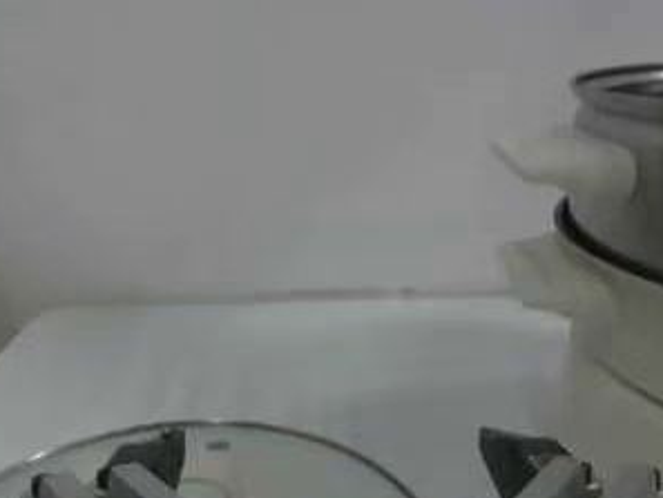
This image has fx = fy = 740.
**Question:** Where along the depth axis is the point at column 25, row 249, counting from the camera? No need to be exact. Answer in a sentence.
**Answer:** Seen from the camera, the point at column 25, row 249 lies at a depth of 68 cm.

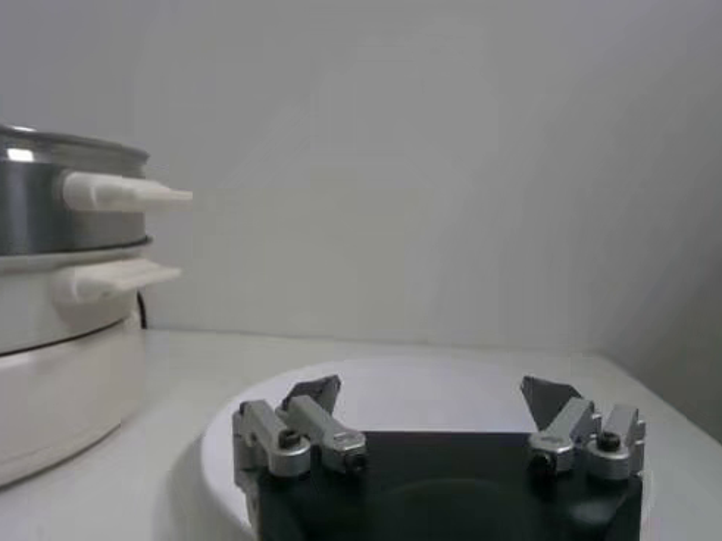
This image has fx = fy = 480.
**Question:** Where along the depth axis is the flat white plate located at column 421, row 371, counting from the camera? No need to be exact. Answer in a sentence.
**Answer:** Seen from the camera, the flat white plate located at column 421, row 371 lies at a depth of 51 cm.

